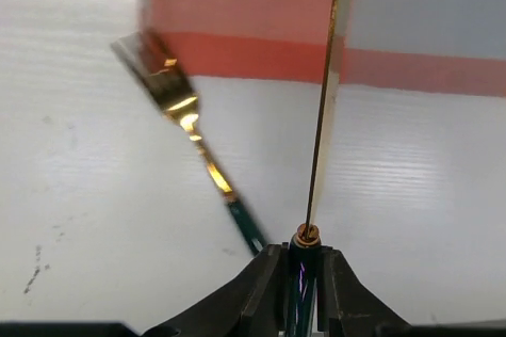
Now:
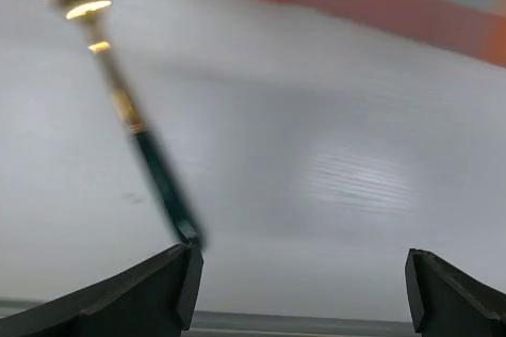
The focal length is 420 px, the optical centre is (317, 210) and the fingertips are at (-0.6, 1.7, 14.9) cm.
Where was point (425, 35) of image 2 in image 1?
[453, 88]
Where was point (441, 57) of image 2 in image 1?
[468, 101]
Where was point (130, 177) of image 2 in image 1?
[226, 235]
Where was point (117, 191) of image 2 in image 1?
[218, 247]
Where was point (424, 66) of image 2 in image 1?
[454, 111]
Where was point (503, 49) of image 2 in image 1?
out of view
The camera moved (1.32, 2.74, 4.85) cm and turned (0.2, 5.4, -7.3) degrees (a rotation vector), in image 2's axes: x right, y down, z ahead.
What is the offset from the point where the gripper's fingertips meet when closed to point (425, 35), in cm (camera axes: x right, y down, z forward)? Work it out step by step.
Match in image 1: (453, 88)
Lens distortion: small
Without the rotation = (453, 88) rotated by (-0.2, -5.4, 7.3) degrees = (424, 108)
Shift in y = 108 - 35 = 73 px
Pixels from centre = 108 - 210 = -102 px
Depth = (focal length * move down - pixels from centre * move ahead) / shift = (420 * 2.74 - (-102) * 4.85) / 73 = (1150.8 - (-494.7)) / 73 = 1645.5 / 73 = 22.5 cm
Right of the camera = (x - centre x) * depth / focal length = (425 - 317) * 22.5 / 420 = 5.8 cm
Down from the camera = (y - centre y) * depth / focal length = (35 - 210) * 22.5 / 420 = -9.4 cm
From the fingertips = (right, down, depth) - fingertips = (5.8, -9.4, 22.5) - (-0.6, 1.7, 14.9) = (6.4, -11.1, 7.6) cm
Would closing now pinch that exact spot? no
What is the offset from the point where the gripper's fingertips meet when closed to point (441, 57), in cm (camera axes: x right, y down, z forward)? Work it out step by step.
Match in image 1: (468, 101)
Lens distortion: small
Without the rotation = (468, 101) rotated by (-0.2, -5.4, 7.3) degrees = (437, 123)
Shift in y = 123 - 57 = 66 px
Pixels from centre = 123 - 210 = -87 px
Depth = (focal length * move down - pixels from centre * move ahead) / shift = (420 * 2.74 - (-87) * 4.85) / 66 = (1150.8 - (-421.95)) / 66 = 1572.75 / 66 = 23.8 cm
Right of the camera = (x - centre x) * depth / focal length = (441 - 317) * 23.8 / 420 = 7.0 cm
Down from the camera = (y - centre y) * depth / focal length = (57 - 210) * 23.8 / 420 = -8.7 cm
From the fingertips = (right, down, depth) - fingertips = (7.0, -8.7, 23.8) - (-0.6, 1.7, 14.9) = (7.6, -10.4, 8.9) cm
Would closing now pinch that exact spot? no
